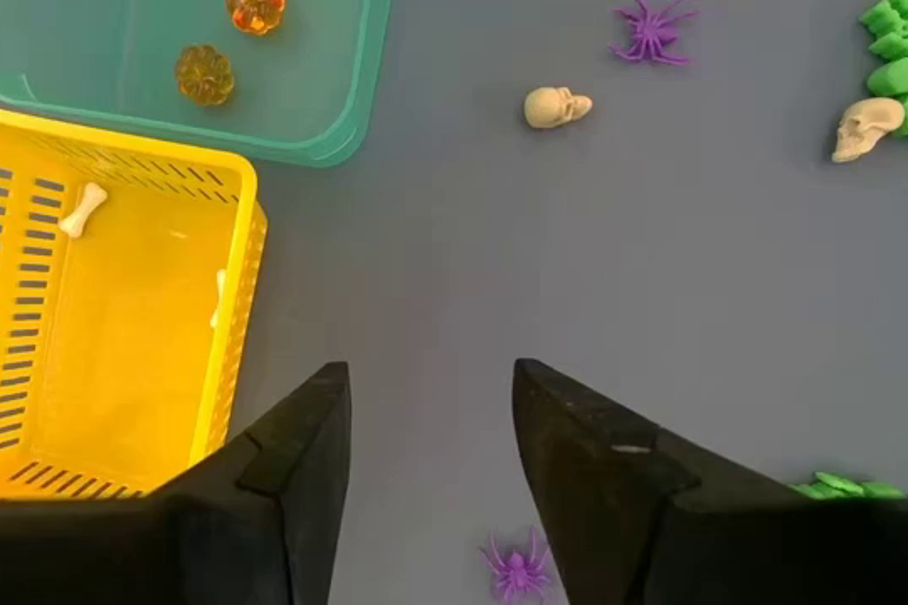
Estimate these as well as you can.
1. Which half of the photo, right or left, would you crop off to get rid of the part of the yellow basket at <78, 320>?
left
2. Suppose the bone gets flicked horizontally so it leaves the picture as soon as possible. Does it go left or right?
left
